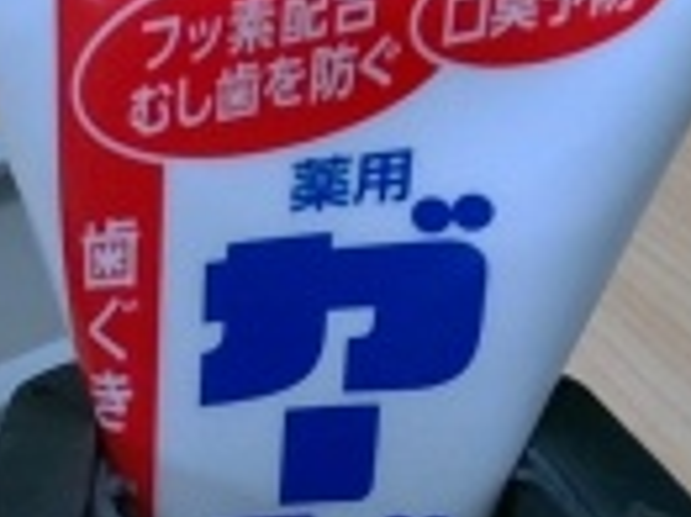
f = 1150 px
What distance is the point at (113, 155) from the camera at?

6.6 cm

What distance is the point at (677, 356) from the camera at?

29.1 cm

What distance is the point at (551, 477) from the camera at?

8.0 cm

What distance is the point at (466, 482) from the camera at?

8.0 cm

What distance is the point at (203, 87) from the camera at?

6.4 cm

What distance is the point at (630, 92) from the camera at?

6.8 cm

